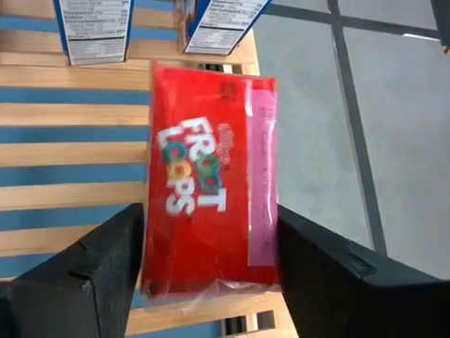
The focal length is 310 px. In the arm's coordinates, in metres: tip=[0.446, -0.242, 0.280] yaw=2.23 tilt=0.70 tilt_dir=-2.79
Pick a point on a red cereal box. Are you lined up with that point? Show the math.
Red cereal box: at (197, 252)
Spot straight below the gripper: (211, 219)
Gap right in the picture ≈ -0.011 m
Gap up in the picture ≈ -0.012 m
Picture right, in the arm's axes = (cos(yaw), sin(yaw)) = (cos(2.23), sin(2.23)) = (-0.612, 0.790)
Picture up, in the arm's axes = (-sin(yaw), cos(yaw)) = (-0.790, -0.612)
Move = gap right × picture right + gap up × picture up = -0.011 × (-0.612, 0.790) + (-0.012) × (-0.790, -0.612) = (0.016, -0.001) m
New position = tip + move = (0.446, -0.242) + (0.016, -0.001) = (0.462, -0.243) m
Distance to move = √(0.016² + (-0.001)²) = 0.016 m
Lined up (within 0.02 m)? 0.016 < 0.02, so yes
